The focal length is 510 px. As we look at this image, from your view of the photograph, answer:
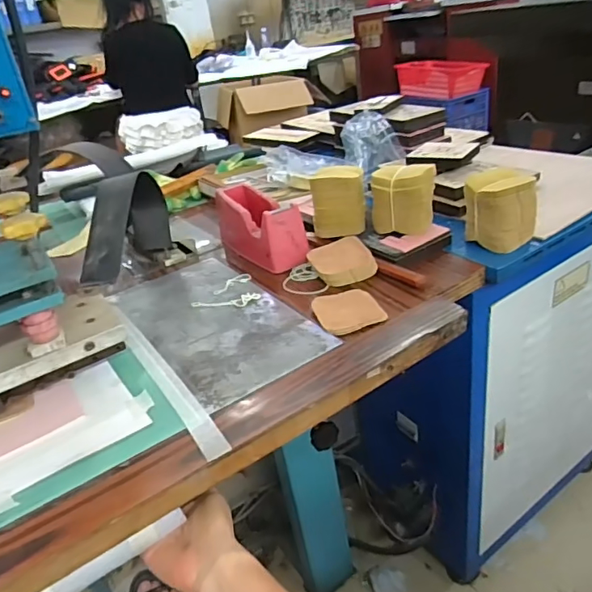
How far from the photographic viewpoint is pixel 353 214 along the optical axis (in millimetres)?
795

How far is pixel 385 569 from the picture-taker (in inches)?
44.10

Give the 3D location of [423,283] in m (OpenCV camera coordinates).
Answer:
(0.170, -0.017, 0.676)

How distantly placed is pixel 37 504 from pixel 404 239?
556 mm

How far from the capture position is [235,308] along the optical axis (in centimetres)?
69.7

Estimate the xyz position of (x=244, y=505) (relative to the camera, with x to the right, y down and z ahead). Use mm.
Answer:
(-105, 431, 1074)

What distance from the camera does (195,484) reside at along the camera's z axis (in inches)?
18.37

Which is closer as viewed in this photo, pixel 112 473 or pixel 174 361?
pixel 112 473

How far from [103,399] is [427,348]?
0.367 m

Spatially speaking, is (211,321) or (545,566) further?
(545,566)

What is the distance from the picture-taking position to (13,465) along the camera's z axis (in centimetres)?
49.6

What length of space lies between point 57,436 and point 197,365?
0.156m

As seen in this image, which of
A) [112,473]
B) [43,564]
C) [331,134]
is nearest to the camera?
[43,564]

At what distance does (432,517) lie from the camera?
1032 mm

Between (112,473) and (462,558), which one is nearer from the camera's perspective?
(112,473)

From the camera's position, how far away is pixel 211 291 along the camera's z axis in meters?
0.747

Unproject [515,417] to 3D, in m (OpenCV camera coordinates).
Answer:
(0.402, 0.222, 0.933)

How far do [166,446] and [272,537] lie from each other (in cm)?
86.8

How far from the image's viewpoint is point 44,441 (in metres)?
0.520

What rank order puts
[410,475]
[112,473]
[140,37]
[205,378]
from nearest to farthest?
[112,473] → [205,378] → [410,475] → [140,37]

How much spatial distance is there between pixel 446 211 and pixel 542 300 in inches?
8.73

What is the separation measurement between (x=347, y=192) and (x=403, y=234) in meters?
0.108

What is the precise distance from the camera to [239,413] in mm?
516
